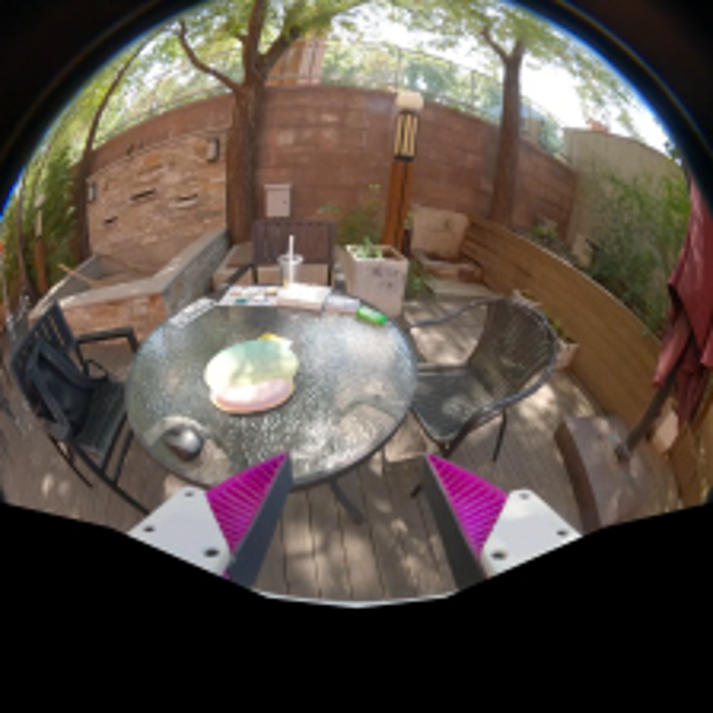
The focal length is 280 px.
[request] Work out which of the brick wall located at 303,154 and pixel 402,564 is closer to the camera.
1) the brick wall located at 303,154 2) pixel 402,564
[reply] 2
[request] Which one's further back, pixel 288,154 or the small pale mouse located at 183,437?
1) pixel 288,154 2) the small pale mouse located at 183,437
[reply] 1
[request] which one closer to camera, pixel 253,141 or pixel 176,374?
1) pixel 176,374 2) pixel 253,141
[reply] 1
